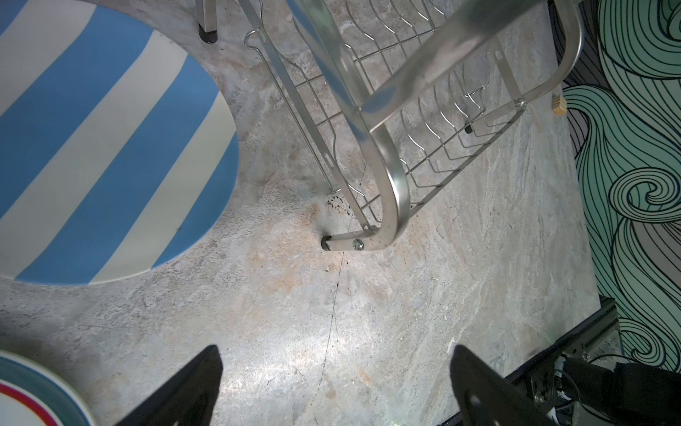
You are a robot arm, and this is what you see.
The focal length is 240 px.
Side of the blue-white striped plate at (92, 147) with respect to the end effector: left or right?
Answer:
Left.
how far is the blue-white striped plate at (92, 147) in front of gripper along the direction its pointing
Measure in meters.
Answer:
0.131 meters.
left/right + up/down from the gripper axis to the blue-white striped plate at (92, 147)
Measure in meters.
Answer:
Left 0.187 meters / up 0.051 meters.
